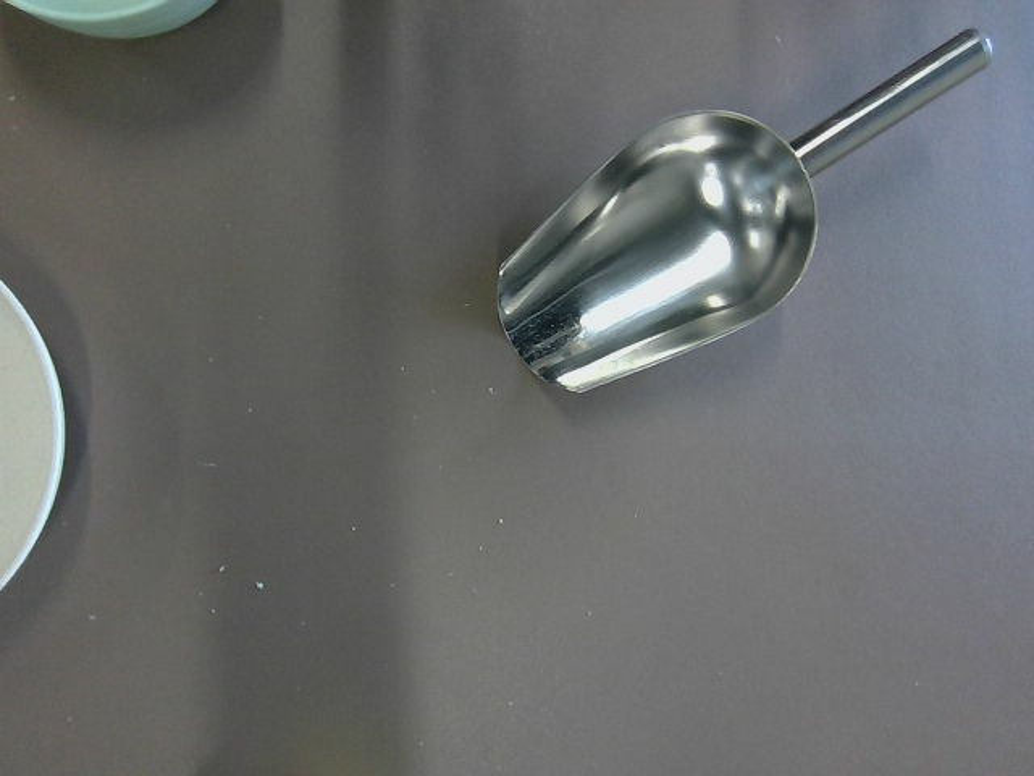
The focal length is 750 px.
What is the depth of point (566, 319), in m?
0.35
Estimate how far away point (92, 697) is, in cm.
35.2
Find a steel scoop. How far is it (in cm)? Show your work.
Pixel: (687, 235)
Edges: (519, 351), (977, 34)
Size in the image = √((977 - 519)² + (351 - 34)²) = 557 px
Physical size ≈ 24.3 cm
Depth = focal length · physical size / size in the image = 750 · 24.3 / 557 = 32.7 cm
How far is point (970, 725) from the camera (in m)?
0.36
